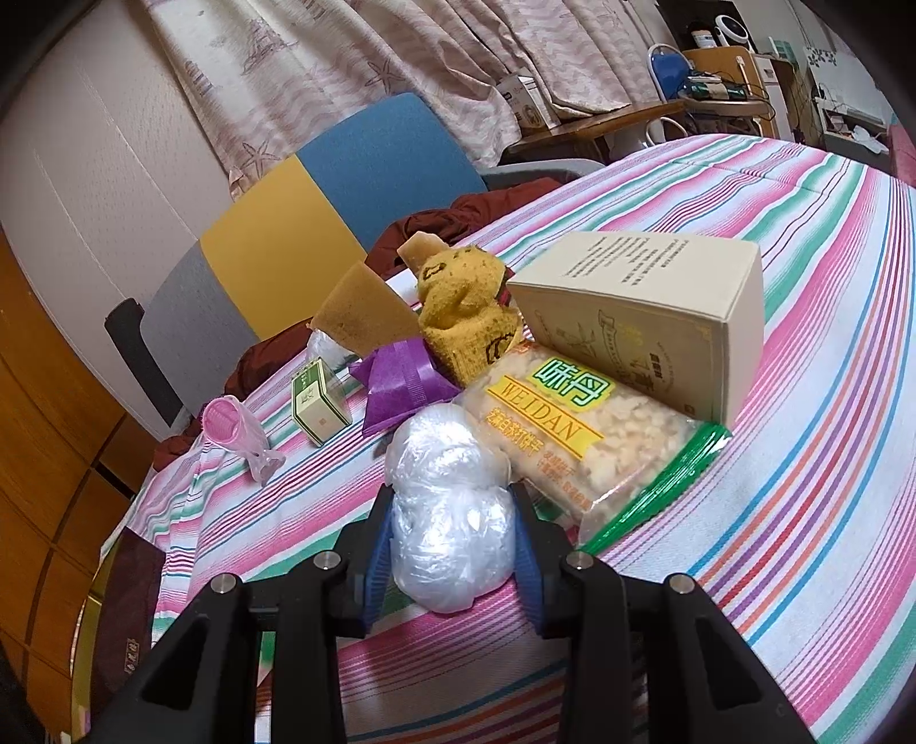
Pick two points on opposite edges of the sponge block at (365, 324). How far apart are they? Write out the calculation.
True size ≈ 4.7 cm
Edge pixels: (346, 349), (394, 291)
Size in the image = √((394 - 346)² + (349 - 291)²) = 75 px
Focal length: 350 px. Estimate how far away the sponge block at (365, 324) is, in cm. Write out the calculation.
Distance = focal length × true size / size in the image = 350 × 4.7 / 75 = 21.9 cm
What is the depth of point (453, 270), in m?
0.172
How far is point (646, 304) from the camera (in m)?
0.088
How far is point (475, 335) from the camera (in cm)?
17.9
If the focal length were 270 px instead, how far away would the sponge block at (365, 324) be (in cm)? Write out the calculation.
Distance = focal length × true size / size in the image = 270 × 4.7 / 75 = 16.9 cm
